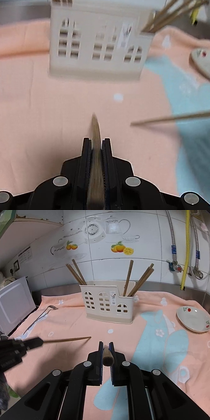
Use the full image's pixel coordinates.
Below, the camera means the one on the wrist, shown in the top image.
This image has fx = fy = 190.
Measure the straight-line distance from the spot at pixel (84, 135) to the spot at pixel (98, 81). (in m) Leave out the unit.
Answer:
0.14
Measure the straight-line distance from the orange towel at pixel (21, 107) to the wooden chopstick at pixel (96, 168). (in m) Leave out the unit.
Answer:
0.21
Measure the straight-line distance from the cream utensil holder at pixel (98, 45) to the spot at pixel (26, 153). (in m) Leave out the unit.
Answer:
0.21
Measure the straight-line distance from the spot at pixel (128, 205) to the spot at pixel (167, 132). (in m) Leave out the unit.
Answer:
0.25
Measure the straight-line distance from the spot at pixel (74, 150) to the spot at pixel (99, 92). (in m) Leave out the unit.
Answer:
0.13
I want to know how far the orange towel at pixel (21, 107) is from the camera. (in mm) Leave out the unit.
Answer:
280
